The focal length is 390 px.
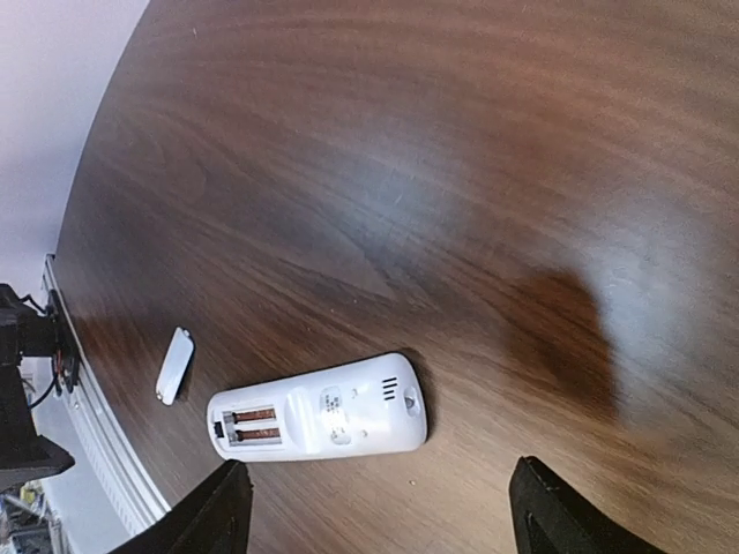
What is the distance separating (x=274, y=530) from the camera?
0.211 m

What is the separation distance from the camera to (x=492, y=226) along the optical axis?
0.537ft

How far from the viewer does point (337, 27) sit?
22.5 cm

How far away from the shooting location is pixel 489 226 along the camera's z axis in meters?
0.165

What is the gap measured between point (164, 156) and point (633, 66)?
367mm

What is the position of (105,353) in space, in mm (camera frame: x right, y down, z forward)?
(-301, 89, 360)

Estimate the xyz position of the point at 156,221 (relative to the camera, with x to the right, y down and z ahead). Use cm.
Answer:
(-19.7, -4.8, 31.3)

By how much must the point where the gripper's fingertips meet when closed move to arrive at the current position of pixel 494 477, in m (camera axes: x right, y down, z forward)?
(0.051, 0.034, 0.058)

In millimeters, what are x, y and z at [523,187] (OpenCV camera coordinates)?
(64, -37, 158)

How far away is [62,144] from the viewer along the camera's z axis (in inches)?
19.59

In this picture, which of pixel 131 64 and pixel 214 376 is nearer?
pixel 214 376

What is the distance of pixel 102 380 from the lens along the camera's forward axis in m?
0.363

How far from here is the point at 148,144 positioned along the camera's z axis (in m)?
0.347

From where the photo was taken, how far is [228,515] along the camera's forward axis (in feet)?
0.247

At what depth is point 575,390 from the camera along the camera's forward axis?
5.45 inches

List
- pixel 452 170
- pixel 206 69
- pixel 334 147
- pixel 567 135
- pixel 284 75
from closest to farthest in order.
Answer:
pixel 567 135 → pixel 452 170 → pixel 334 147 → pixel 284 75 → pixel 206 69

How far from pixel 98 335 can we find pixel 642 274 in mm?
496

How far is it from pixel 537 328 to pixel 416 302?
0.056 metres

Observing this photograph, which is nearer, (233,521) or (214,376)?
(233,521)

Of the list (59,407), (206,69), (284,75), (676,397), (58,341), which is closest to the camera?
(676,397)

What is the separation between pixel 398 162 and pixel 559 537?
17.1 centimetres

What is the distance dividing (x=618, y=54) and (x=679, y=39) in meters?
0.035

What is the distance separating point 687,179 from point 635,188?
2.4 cm

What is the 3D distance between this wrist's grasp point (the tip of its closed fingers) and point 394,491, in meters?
0.098

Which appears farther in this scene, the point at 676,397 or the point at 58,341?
the point at 58,341

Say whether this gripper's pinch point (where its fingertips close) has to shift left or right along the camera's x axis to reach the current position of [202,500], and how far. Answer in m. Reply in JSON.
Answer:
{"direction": "left", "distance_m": 0.038}

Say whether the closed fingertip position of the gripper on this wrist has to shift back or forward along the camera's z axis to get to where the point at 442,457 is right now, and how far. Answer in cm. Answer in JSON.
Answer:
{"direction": "forward", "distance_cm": 7.2}
